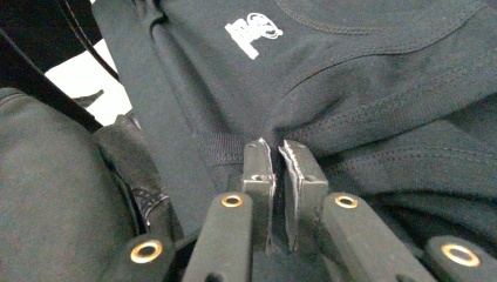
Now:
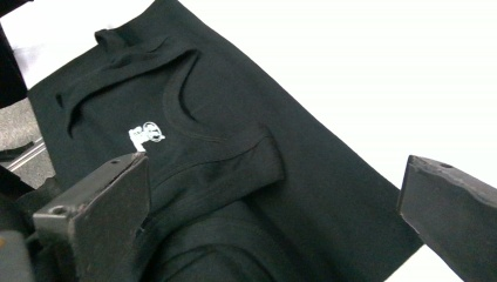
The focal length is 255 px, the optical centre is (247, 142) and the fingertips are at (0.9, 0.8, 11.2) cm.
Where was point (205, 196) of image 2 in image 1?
[381, 111]
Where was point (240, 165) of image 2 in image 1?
[433, 62]
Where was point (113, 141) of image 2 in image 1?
[209, 44]
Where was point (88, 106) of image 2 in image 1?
[169, 1]
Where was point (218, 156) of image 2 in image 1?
[394, 47]
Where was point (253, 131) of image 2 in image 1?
[452, 2]
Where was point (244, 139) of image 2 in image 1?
[435, 17]
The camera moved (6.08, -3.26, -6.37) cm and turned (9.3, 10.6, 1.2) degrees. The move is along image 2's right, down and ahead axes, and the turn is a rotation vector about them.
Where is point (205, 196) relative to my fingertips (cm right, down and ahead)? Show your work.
Match in image 1: (381, 111)
Lens distortion: small
Corrected for the turn = (381, 111) rotated by (-9.3, -10.6, -1.2) degrees = (325, 151)
Shift in x = 325 − 205 = 120 px
Pixels from centre = 325 − 247 = 78 px
Depth = (focal length × move right − pixels from centre × move ahead) ÷ shift = (255 × 6.08 − 78 × (-6.37)) ÷ 120 = (1550.4 − (-496.86)) ÷ 120 = 2047.26 ÷ 120 = 17.1 cm
Right of the camera = (x − centre x) × depth ÷ focal length = (205 − 247) × 17.1 ÷ 255 = -2.8 cm
Down from the camera = (y − centre y) × depth ÷ focal length = (196 − 142) × 17.1 ÷ 255 = 3.6 cm
Offset = (right, down, depth) − fingertips = (-2.8, 3.6, 17.1) − (0.9, 0.8, 11.2) = (-3.7, 2.8, 5.9) cm
Would the fingertips close on that exact spot? no
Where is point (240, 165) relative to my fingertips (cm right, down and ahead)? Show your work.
Match in image 1: (433, 62)
Lens distortion: small
Corrected for the turn = (433, 62) rotated by (-9.3, -10.6, -1.2) degrees = (363, 109)
Shift in x = 363 − 240 = 123 px
Pixels from centre = 363 − 247 = 116 px
Depth = (focal length × move right − pixels from centre × move ahead) ÷ shift = (255 × 6.08 − 116 × (-6.37)) ÷ 123 = (1550.4 − (-738.92)) ÷ 123 = 2289.32 ÷ 123 = 18.6 cm
Right of the camera = (x − centre x) × depth ÷ focal length = (240 − 247) × 18.6 ÷ 255 = -0.5 cm
Down from the camera = (y − centre y) × depth ÷ focal length = (165 − 142) × 18.6 ÷ 255 = 1.7 cm
Offset = (right, down, depth) − fingertips = (-0.5, 1.7, 18.6) − (0.9, 0.8, 11.2) = (-1.4, 0.9, 7.4) cm
Would the fingertips close on that exact spot? no
